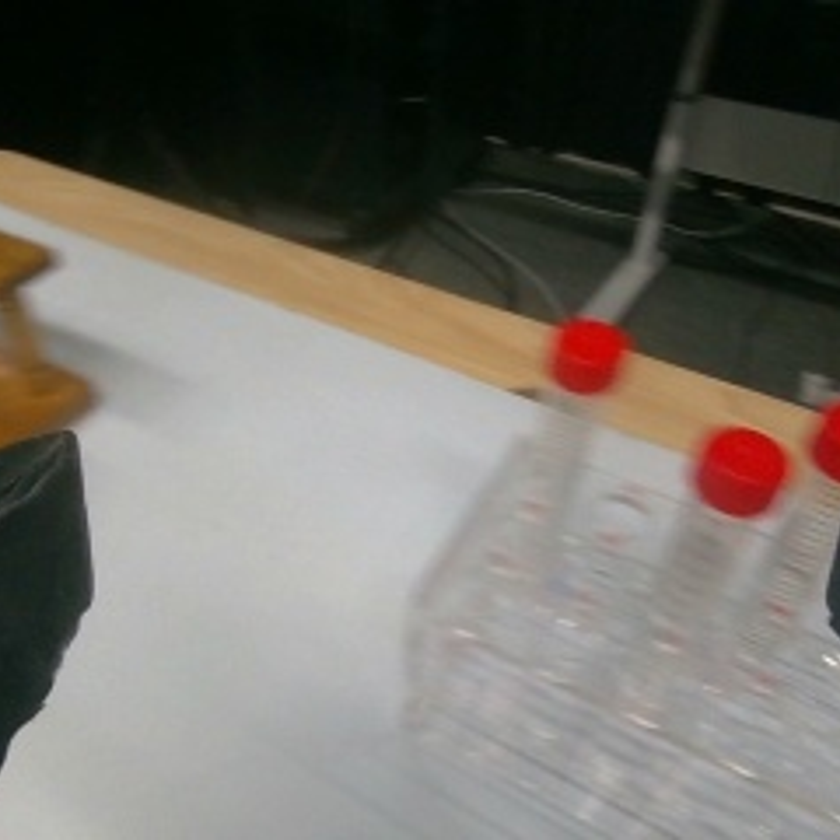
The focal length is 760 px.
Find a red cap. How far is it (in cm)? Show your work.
Pixel: (589, 344)
Edges: (570, 391), (599, 323)
Size in the image = sqrt((599 - 570)^2 + (391 - 323)^2) = 74 px
Physical size: about 2.0 cm
Depth = focal length * physical size / size in the image = 760 * 2.0 / 74 = 20.5 cm
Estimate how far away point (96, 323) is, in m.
0.429
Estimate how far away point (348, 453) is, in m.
0.353
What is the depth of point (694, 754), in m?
0.220
